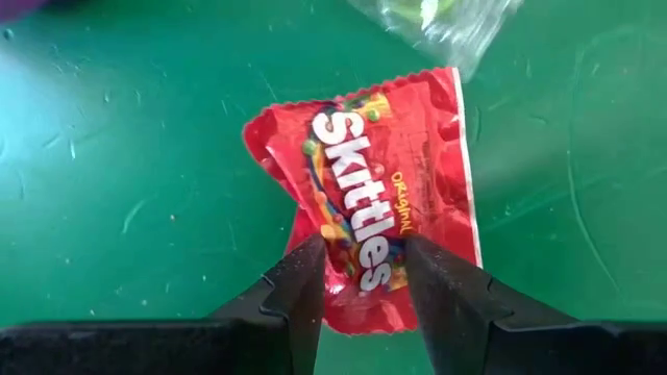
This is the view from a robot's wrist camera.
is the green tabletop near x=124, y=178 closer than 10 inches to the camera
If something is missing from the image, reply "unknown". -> yes
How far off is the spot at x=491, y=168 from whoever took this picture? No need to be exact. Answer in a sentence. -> The camera's distance to the spot at x=491, y=168 comes out to 4 inches.
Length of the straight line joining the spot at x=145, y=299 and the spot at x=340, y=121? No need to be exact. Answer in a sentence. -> The distance separating the spot at x=145, y=299 and the spot at x=340, y=121 is roughly 4 inches.
